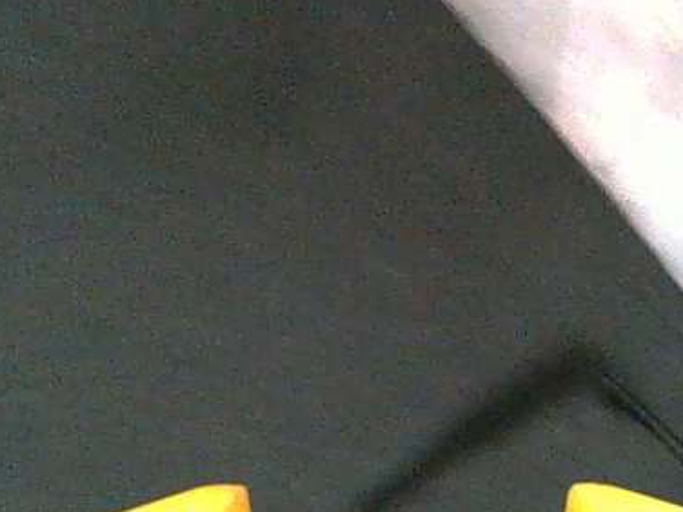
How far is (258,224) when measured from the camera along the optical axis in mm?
152

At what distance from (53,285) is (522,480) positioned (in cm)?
11.4

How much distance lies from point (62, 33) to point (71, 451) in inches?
3.84

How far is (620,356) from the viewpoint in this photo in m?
0.14

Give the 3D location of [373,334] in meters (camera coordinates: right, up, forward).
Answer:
(0.007, -0.017, 0.154)

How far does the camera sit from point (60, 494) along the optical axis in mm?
182

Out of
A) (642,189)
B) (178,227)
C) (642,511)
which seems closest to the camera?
(642,511)

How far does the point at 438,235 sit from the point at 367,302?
2.1cm

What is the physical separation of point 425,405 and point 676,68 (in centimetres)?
8.6

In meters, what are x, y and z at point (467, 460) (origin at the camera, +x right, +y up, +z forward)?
(0.029, -0.046, 0.158)

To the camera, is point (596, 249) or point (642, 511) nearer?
point (642, 511)

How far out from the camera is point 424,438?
0.16 m

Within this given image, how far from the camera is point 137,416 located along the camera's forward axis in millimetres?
172

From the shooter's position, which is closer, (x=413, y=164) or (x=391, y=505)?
(x=413, y=164)

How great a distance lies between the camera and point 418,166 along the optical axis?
142 millimetres

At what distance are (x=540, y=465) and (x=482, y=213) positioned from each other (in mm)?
59

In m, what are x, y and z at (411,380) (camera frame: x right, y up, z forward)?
(0.016, -0.027, 0.156)

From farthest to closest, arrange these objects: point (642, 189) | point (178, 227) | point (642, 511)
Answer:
1. point (178, 227)
2. point (642, 189)
3. point (642, 511)

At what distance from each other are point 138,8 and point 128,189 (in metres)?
0.04

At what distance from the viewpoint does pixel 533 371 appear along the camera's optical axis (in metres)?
0.15

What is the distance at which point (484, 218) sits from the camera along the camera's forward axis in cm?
14.2

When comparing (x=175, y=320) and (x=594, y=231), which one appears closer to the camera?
(x=594, y=231)

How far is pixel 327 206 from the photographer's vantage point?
0.15 m
